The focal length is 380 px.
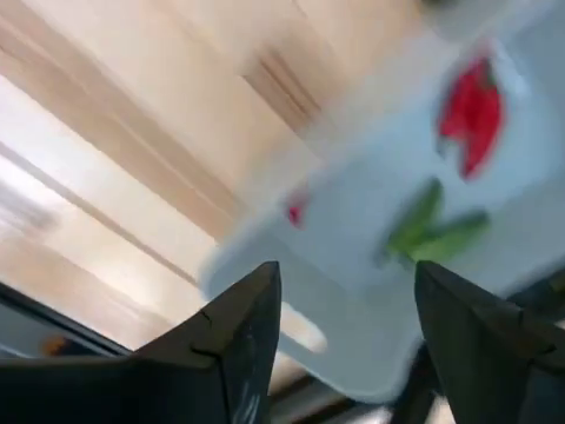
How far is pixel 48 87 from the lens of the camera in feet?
0.68

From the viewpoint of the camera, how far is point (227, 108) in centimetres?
20.8

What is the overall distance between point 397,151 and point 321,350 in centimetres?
12.1

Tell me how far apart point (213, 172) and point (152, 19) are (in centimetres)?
8.4

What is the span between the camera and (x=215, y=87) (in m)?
0.20

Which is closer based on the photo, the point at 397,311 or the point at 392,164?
the point at 392,164

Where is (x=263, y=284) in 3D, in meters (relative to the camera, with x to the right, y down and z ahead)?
(-0.004, 0.017, 0.088)

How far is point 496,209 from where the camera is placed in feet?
0.76

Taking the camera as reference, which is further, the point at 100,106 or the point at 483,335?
the point at 100,106

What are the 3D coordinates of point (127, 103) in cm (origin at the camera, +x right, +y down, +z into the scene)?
(-8.1, -5.7, 20.8)

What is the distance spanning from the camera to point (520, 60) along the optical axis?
7.21 inches

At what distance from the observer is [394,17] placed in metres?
0.18

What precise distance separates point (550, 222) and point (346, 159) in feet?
0.39

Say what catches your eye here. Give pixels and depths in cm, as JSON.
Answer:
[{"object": "red chili", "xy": [466, 106], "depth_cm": 19.2}]

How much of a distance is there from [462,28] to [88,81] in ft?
0.62

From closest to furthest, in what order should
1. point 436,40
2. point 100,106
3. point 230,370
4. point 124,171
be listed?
point 230,370
point 436,40
point 100,106
point 124,171

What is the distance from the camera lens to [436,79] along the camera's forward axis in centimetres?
19.1

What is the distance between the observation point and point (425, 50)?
0.606 ft
